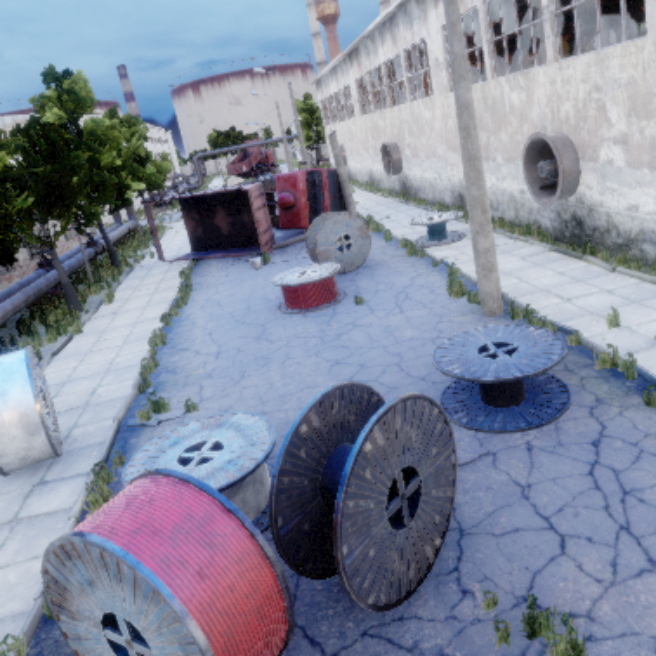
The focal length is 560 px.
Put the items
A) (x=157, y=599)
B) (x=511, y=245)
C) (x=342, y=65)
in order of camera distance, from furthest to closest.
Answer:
(x=342, y=65) > (x=511, y=245) > (x=157, y=599)

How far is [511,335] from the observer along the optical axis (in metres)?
9.33

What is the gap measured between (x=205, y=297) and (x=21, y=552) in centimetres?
1228

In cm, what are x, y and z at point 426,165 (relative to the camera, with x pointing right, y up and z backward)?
(515, 856, -2800)

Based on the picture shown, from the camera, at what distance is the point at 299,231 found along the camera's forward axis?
95.8 ft

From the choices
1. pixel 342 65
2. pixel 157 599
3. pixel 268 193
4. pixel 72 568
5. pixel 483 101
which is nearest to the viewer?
pixel 157 599

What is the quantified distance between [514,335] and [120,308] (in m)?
15.8

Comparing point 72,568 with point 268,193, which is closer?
point 72,568

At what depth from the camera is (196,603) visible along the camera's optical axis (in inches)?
171

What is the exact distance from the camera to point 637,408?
819 cm

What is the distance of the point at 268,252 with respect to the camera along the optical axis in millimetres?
24334

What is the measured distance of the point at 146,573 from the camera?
14.1 feet

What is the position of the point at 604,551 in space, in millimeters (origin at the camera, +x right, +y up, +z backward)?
(2916, -2294, -6020)

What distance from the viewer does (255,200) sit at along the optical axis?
2365 cm

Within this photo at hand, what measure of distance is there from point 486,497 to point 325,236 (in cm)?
1242

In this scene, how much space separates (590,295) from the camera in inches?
495

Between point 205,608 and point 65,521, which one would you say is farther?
point 65,521

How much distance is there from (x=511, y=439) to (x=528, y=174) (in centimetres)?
1148

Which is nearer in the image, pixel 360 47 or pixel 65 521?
pixel 65 521

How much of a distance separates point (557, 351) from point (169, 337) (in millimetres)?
11157

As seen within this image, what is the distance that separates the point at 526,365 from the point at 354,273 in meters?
11.0

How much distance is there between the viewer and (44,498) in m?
9.30

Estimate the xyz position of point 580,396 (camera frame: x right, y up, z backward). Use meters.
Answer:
(4.01, -1.03, -8.82)
